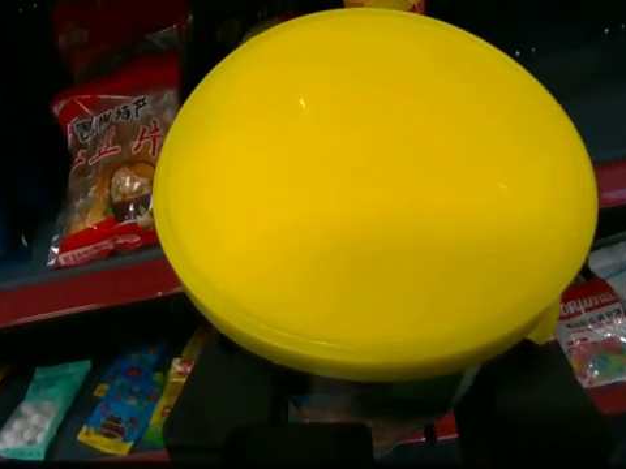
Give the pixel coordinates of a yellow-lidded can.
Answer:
[377,196]

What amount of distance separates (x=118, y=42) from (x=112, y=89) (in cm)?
9.6

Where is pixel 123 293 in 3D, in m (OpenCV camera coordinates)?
(-0.211, 0.067, 0.483)

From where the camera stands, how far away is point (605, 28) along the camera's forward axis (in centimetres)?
59.8

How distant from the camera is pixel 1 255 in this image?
0.556 m

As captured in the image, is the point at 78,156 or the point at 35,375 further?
the point at 35,375

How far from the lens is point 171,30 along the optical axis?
0.596 m

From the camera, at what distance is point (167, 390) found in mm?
840

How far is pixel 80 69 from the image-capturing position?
62.3 cm

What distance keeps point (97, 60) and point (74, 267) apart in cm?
30.7

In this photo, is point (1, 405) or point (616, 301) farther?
point (1, 405)

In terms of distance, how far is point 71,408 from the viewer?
895 mm

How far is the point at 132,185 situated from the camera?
1.620 feet

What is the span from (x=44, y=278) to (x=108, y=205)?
0.113 meters

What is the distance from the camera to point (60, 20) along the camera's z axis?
0.619m

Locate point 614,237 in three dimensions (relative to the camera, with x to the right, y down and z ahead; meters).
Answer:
(0.559, 0.006, 0.758)

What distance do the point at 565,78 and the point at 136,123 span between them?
550 mm
